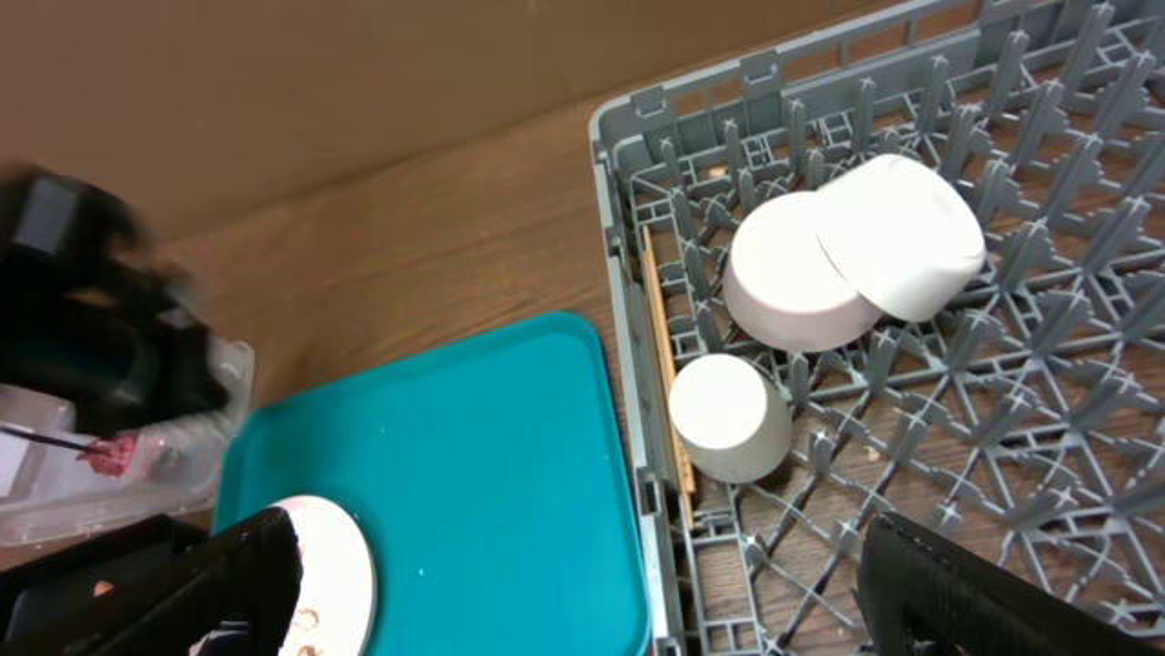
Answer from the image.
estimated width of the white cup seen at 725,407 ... 6.1 cm
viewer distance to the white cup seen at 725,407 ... 33.8 cm
